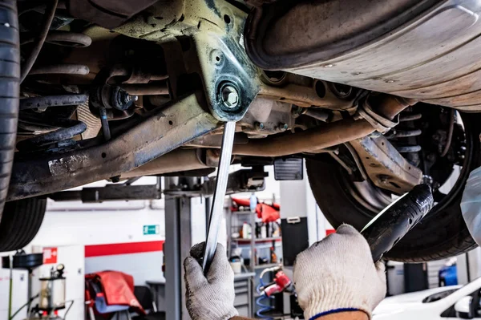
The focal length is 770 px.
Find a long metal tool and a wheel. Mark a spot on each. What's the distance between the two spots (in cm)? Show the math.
Long metal tool: at (218, 196), depth ≈ 155.4 cm
Wheel: at (373, 200), depth ≈ 255.7 cm
Difference across the image ≈ 48.9 cm
Depth difference = 255.7 - 155.4 = 100.3 cm
Total distance = √(difference across the image² + depth difference²) = √(48.9² + 100.3²) = 111.6 cm
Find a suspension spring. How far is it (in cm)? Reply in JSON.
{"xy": [406, 135], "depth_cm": 236.0}
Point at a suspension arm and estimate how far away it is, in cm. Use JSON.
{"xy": [115, 150], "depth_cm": 155.7}
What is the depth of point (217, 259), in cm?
158.1
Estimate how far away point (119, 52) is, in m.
1.780
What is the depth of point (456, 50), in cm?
149.8
